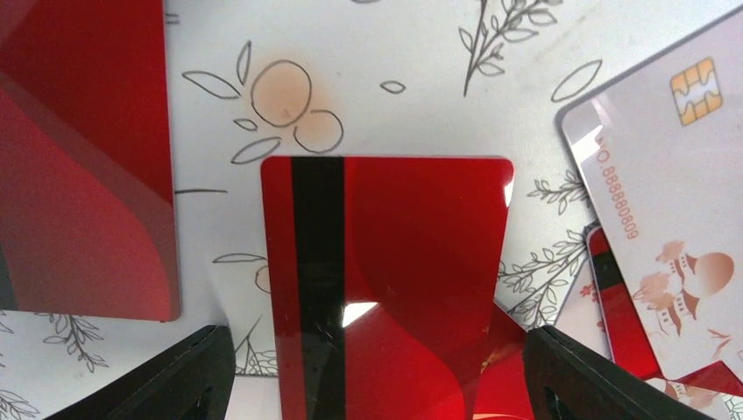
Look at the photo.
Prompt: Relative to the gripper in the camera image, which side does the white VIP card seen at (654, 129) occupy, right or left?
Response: right

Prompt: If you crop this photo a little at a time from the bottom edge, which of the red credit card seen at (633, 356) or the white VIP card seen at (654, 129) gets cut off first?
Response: the red credit card

